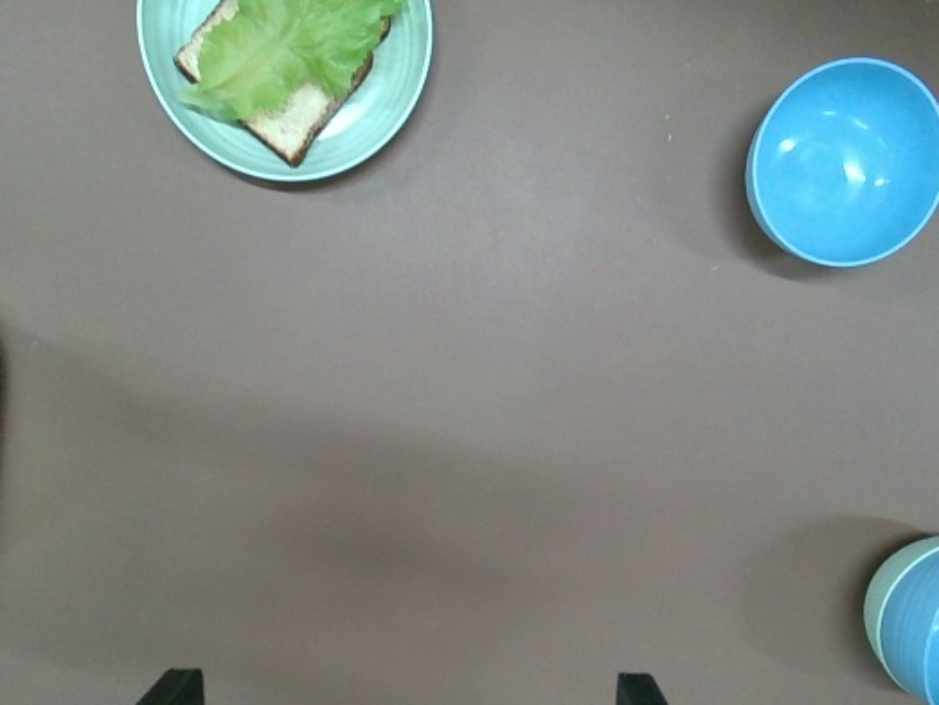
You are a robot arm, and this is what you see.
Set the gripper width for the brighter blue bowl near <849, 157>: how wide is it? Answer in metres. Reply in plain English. It measures about 0.127 meters.
